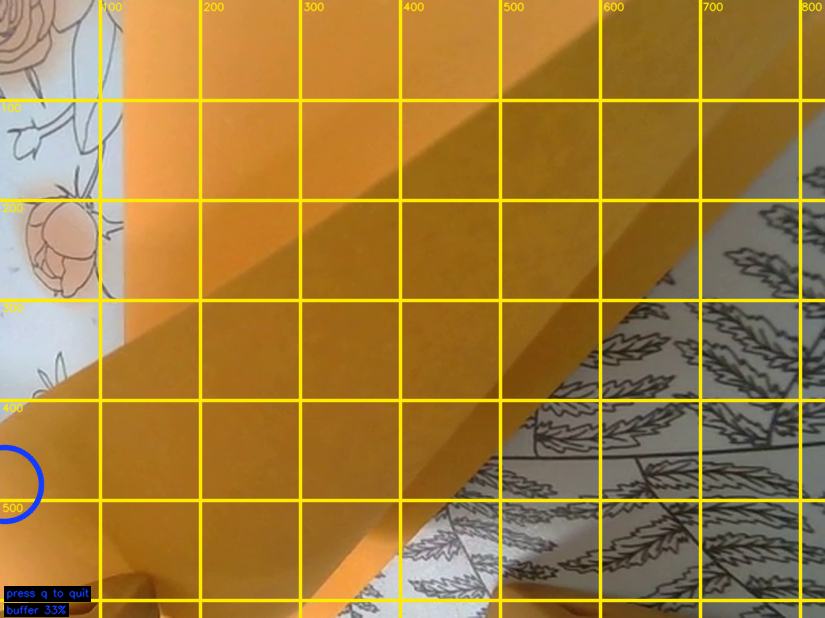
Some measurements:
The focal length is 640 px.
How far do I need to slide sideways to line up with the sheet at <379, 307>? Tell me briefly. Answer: 0.5 cm to the right, more or less.
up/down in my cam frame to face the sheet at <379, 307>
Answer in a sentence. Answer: That's a move up.
